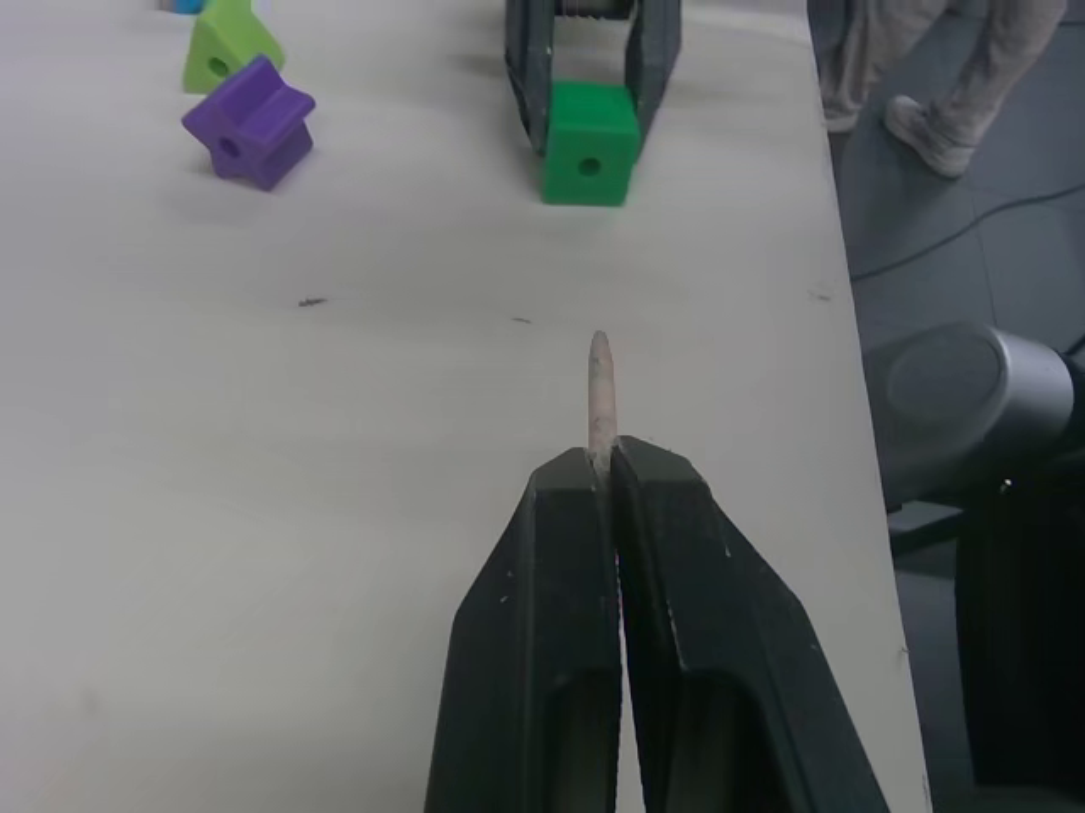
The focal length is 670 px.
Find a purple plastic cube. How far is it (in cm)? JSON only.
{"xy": [250, 122], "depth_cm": 20.9}
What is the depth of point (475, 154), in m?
0.24
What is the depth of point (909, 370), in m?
0.35
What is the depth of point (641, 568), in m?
0.07
